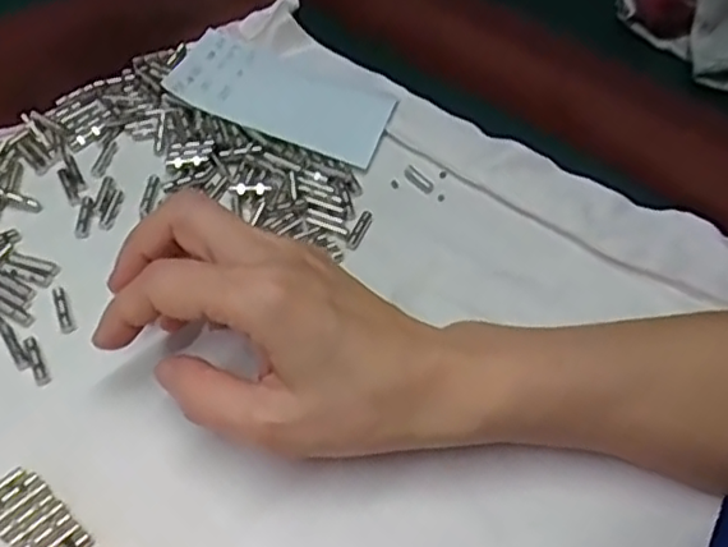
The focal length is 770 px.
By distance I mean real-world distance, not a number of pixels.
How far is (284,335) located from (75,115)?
0.642 ft

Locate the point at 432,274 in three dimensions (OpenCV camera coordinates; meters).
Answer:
(0.030, 0.000, 0.340)

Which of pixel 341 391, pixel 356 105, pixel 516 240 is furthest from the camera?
pixel 356 105

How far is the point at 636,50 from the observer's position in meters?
0.450

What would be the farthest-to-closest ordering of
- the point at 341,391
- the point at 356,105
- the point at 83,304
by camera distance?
the point at 356,105 > the point at 83,304 > the point at 341,391

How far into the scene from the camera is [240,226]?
0.878 feet

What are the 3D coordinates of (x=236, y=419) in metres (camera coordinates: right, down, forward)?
(-0.041, 0.047, 0.251)

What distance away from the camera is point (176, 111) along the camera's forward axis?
37.5cm

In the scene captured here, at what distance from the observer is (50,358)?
30.1 cm

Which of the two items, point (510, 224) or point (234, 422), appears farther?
point (510, 224)

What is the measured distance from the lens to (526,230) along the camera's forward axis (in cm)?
35.3

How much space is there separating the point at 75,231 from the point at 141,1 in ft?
0.408

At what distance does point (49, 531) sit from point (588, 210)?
26.2 cm

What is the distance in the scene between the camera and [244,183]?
14.04 inches

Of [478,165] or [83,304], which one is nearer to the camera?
[83,304]

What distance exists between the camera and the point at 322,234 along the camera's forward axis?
343 millimetres

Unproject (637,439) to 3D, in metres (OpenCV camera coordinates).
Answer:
(0.094, 0.057, 0.267)

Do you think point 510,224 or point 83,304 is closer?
point 83,304

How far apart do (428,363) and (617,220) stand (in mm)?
151

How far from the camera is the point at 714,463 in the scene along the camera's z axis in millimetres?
270

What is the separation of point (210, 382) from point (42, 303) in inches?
3.83

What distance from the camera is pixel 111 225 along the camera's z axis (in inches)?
13.48

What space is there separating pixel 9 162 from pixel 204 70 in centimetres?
10.1
